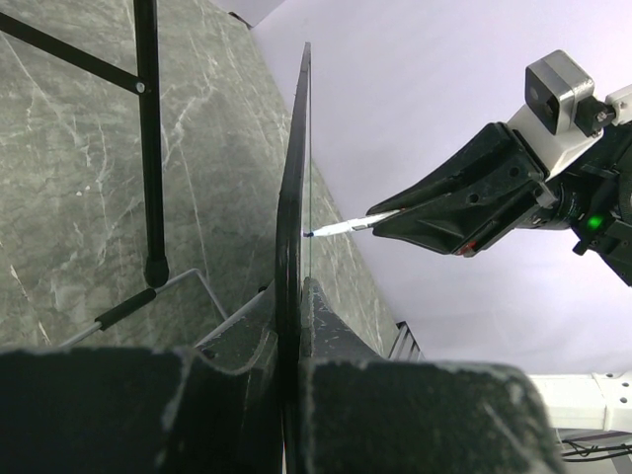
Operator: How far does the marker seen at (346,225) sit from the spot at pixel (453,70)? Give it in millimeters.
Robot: 536 mm
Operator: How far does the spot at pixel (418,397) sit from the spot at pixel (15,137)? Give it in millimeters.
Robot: 348 mm
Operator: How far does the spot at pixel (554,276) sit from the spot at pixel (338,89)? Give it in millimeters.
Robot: 542 mm
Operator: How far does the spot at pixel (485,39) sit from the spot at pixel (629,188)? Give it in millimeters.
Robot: 462 mm
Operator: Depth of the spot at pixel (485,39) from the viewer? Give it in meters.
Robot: 0.665 m
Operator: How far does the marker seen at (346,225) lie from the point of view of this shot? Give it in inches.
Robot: 12.0 in
